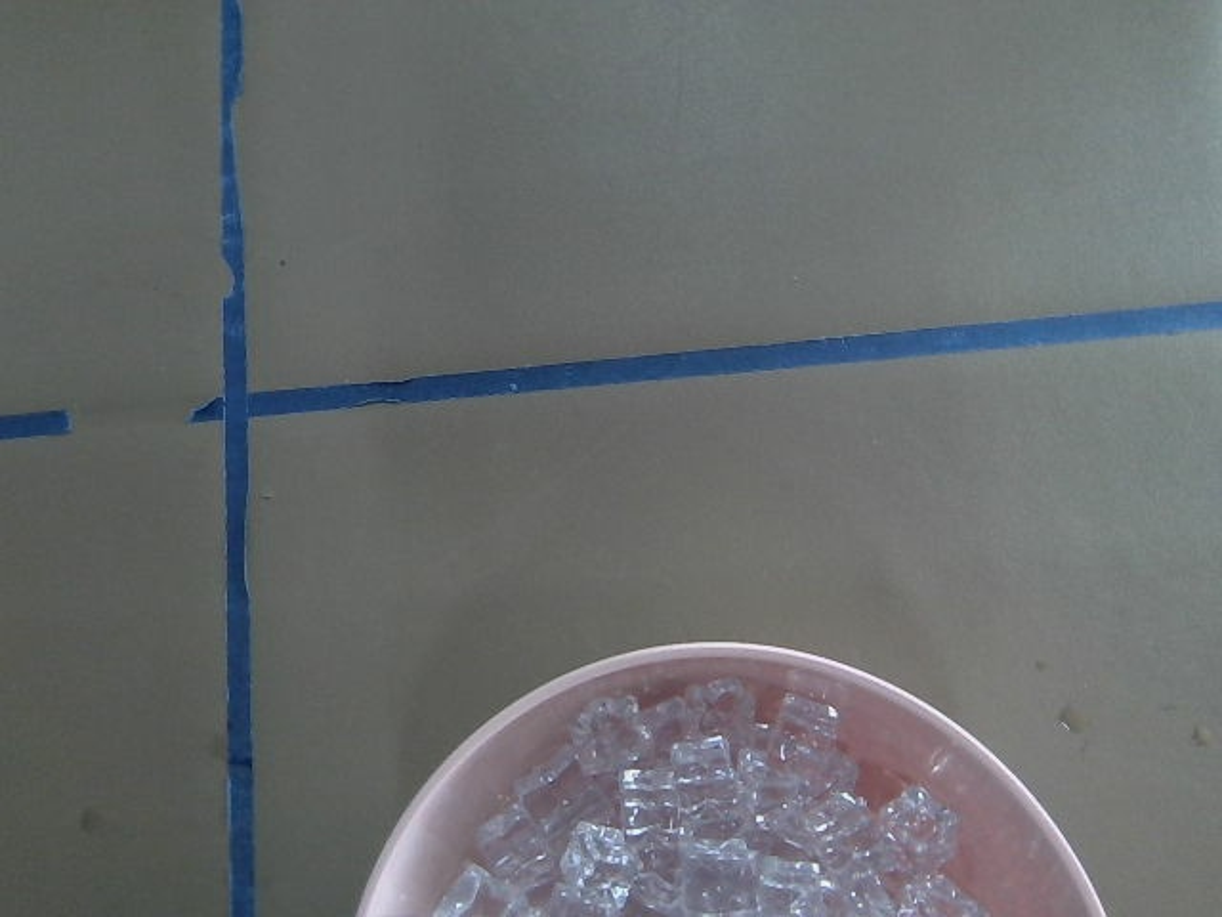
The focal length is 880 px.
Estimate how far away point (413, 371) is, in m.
0.354
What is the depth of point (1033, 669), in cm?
32.0
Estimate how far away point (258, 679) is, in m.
0.346
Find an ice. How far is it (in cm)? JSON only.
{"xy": [718, 870], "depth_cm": 27.9}
